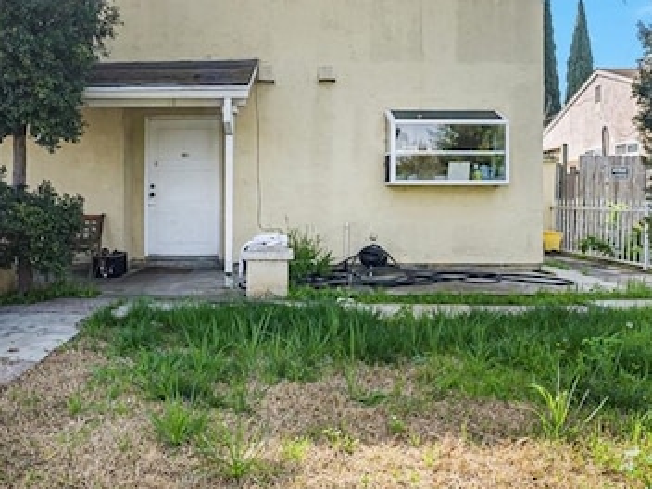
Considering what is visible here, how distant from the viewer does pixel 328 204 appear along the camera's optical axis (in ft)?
33.8

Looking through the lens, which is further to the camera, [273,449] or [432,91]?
[432,91]

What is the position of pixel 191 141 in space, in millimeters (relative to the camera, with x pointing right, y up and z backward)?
(-2229, 1700, -10611)

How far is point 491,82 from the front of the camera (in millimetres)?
10458

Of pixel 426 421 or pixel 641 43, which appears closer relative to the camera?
pixel 426 421

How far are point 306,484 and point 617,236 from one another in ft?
32.2

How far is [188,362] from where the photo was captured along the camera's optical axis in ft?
14.8

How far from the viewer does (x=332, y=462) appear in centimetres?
314

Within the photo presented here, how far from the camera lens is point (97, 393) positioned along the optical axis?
13.2 feet

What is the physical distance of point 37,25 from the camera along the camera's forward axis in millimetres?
7103

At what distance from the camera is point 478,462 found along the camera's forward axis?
321 centimetres

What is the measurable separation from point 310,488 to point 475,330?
2.75 m

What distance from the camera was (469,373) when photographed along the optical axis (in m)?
4.46

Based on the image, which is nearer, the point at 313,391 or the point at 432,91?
the point at 313,391

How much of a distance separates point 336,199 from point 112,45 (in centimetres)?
440

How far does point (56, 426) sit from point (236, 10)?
8.22 meters

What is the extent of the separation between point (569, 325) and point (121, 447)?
3.91m

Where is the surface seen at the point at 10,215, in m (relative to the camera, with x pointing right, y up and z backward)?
(-3.53, 0.32, -6.99)

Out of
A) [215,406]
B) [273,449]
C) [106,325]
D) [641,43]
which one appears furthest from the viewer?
[641,43]

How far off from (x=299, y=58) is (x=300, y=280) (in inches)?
150

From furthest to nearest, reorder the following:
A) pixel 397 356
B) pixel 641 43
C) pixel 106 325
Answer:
1. pixel 641 43
2. pixel 106 325
3. pixel 397 356

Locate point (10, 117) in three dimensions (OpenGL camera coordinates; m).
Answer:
(-3.63, 1.46, -7.16)

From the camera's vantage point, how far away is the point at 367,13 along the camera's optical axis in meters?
10.3
